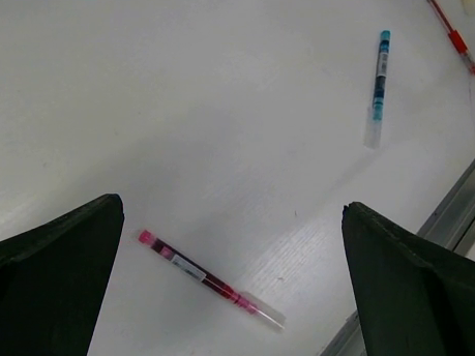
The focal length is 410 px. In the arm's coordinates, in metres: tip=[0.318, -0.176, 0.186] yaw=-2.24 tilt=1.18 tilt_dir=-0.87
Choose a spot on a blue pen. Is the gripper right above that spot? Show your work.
Blue pen: pixel (376, 112)
Spot straight below the gripper: (136, 235)
Gap right in the picture ≈ 0.237 m
Gap up in the picture ≈ 0.137 m
Picture right, in the arm's axes = (cos(yaw), sin(yaw)) = (cos(-2.24), sin(-2.24)) = (-0.620, -0.784)
Picture up, in the arm's axes = (-sin(yaw), cos(yaw)) = (0.784, -0.620)
Move = gap right * picture right + gap up * picture up = 0.237 * (-0.620, -0.784) + 0.137 * (0.784, -0.620) = (-0.040, -0.271) m
Goal = tip + move = (0.318, -0.176) + (-0.040, -0.271) = (0.278, -0.447) m
Distance to move = sqrt((-0.040)^2 + (-0.271)^2) = 0.274 m
Lined up (within 0.02 m)? 0.274 >= 0.02, so no
